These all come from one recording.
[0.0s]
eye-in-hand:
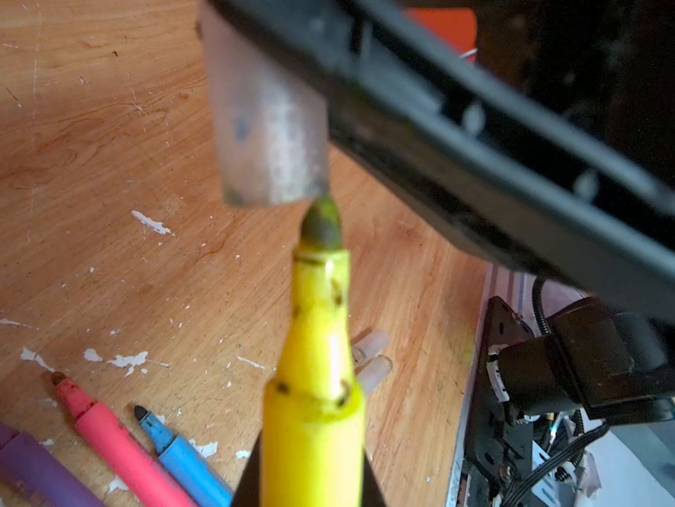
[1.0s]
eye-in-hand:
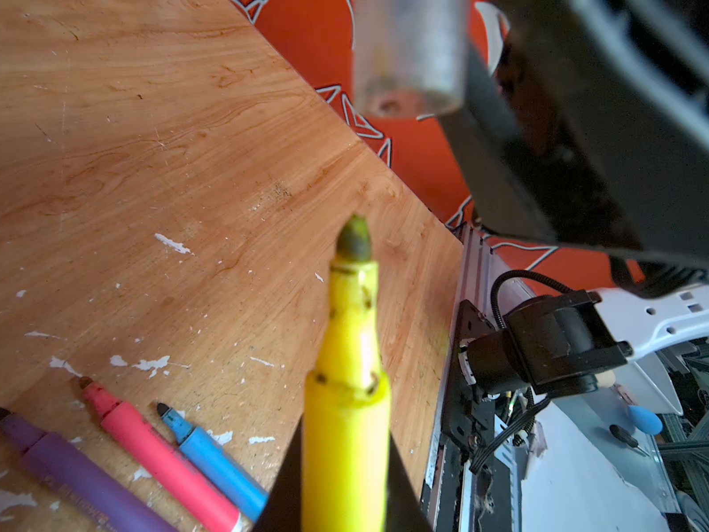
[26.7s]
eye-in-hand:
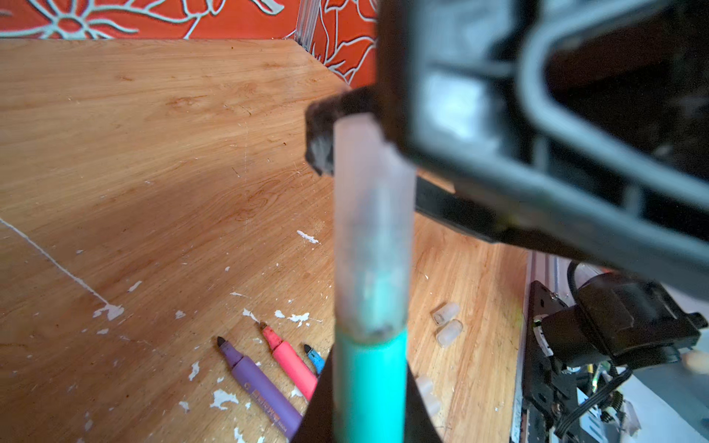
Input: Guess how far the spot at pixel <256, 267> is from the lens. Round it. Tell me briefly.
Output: Depth: 10 inches.
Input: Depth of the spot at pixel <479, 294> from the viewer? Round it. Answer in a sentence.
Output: Its depth is about 14 inches.
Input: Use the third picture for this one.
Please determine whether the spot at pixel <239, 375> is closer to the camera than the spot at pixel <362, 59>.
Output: Yes.
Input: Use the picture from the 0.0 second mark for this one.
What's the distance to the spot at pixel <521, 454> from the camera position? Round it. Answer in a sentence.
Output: The spot at pixel <521, 454> sits about 14 inches away.
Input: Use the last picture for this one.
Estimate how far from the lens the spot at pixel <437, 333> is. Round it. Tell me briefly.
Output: Around 12 inches.
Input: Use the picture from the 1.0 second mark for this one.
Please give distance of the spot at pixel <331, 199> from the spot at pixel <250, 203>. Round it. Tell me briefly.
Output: Roughly 5 inches in a straight line.
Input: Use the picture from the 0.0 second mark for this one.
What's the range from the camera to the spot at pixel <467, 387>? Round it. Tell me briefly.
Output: 14 inches from the camera.
